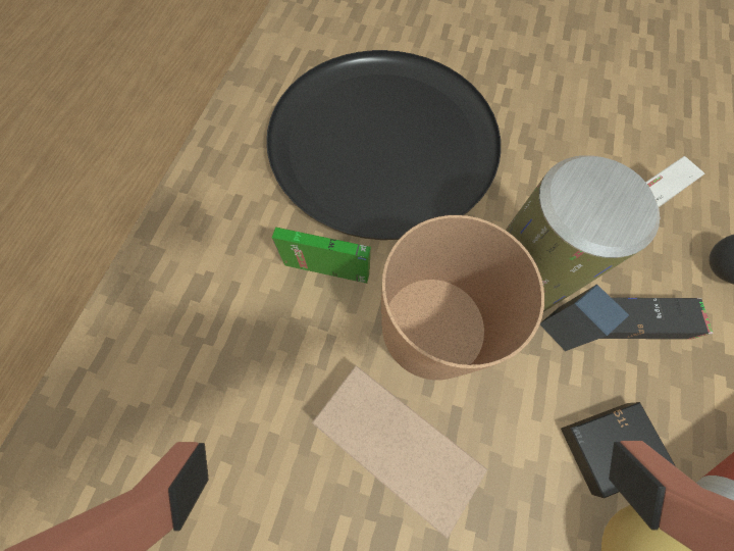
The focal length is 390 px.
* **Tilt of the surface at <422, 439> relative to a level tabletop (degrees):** 0
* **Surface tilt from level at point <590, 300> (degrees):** 1
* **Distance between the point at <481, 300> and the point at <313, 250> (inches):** 5
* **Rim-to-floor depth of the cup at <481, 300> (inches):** 4
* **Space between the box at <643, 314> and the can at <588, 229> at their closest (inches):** 1
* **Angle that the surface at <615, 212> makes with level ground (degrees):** 0
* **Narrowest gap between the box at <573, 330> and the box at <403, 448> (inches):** 4
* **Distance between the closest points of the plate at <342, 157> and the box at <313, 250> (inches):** 1
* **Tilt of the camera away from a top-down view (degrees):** 21
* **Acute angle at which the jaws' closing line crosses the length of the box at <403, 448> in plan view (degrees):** 38
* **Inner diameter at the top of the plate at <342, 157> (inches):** 8
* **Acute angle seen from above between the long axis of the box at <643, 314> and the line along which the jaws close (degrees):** 0
